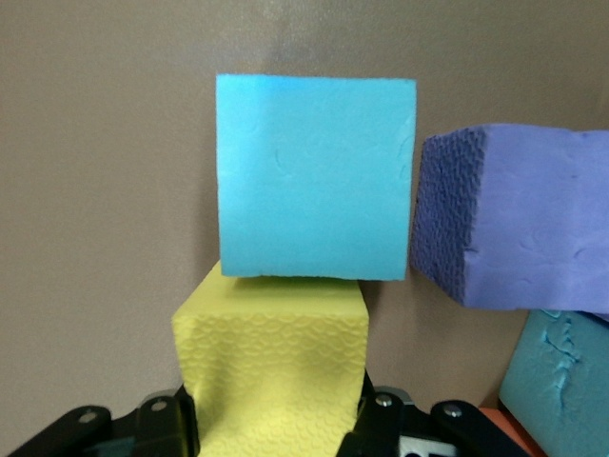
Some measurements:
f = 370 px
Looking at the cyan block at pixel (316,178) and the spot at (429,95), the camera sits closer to the cyan block at pixel (316,178).
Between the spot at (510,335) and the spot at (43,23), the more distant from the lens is the spot at (510,335).
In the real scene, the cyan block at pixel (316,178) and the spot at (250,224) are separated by twenty-four millimetres, point to point.
